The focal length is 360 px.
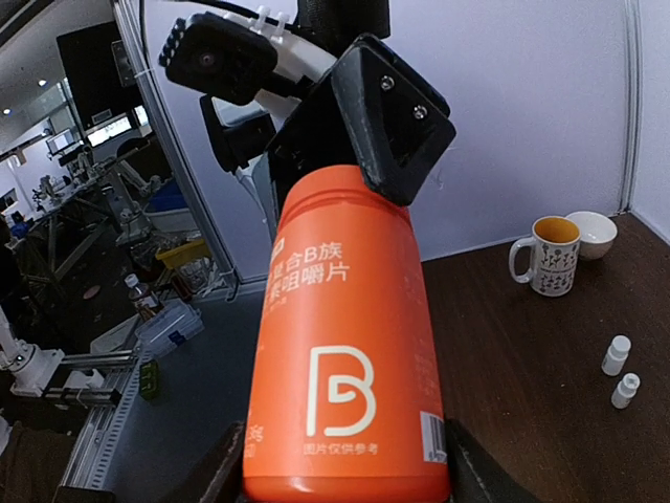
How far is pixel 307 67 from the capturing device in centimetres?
18.3

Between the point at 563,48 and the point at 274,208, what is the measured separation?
736mm

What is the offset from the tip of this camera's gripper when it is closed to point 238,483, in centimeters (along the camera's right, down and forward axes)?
(-2.7, 0.3, -2.0)

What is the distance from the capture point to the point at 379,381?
7.2cm

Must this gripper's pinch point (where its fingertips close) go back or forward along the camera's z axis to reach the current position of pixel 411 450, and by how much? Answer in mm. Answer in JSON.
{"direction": "back", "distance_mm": 28}

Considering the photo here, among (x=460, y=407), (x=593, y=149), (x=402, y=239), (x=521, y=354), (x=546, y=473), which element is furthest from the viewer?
(x=593, y=149)

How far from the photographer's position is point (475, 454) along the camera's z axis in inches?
2.73

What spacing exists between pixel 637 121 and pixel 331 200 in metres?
0.900

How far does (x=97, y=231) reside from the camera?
3603 millimetres

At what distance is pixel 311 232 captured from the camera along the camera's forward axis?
0.102 meters

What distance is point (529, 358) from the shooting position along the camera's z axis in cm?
47.2

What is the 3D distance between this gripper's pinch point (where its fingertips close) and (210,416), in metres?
0.534

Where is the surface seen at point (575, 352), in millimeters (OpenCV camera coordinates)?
(363, 160, 450)

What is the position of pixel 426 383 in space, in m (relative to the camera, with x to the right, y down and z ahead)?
(0.021, 0.032, 0.079)

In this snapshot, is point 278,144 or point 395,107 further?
point 278,144

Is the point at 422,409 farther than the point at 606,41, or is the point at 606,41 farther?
the point at 606,41

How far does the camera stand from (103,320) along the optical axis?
7.588 feet

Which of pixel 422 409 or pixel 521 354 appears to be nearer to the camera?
pixel 422 409

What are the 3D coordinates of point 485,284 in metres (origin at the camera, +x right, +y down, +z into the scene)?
(0.275, 0.067, 0.634)

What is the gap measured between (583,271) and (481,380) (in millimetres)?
321

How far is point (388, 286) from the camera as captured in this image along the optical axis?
90mm

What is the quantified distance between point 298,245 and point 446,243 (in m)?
0.732

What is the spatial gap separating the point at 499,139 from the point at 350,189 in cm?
67.2

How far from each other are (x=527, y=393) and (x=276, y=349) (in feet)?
1.570

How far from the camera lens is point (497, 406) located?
0.428 metres

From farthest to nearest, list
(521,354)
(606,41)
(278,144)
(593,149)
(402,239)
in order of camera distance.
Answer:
(593,149) → (606,41) → (521,354) → (278,144) → (402,239)

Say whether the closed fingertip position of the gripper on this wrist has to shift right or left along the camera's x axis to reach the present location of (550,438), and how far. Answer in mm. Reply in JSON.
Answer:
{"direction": "right", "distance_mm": 271}
